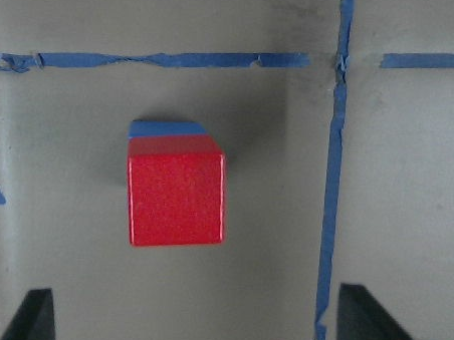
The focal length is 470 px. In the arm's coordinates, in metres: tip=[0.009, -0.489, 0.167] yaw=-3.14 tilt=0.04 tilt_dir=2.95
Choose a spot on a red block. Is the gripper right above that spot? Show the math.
Red block: pixel (175, 172)
Where the gripper would land: (176, 226)
Offset right in the image ≈ 0.000 m
Offset up in the image ≈ 0.028 m
Image right, in the arm's axes = (cos(yaw), sin(yaw)) = (cos(-3.14), sin(-3.14)) = (-1.000, -0.002)
Image up, in the arm's axes = (-sin(yaw), cos(yaw)) = (0.002, -1.000)
Move = offset right * image right + offset up * image up = 0.000 * (-1.000, -0.002) + 0.028 * (0.002, -1.000) = (0.000, -0.028) m
Target = tip + move = (0.009, -0.489) + (0.000, -0.028) = (0.009, -0.517) m
Length of the move = sqrt(0.000^2 + (-0.028)^2) = 0.028 m
Lined up (within 0.02 m)? 0.028 >= 0.02, so no
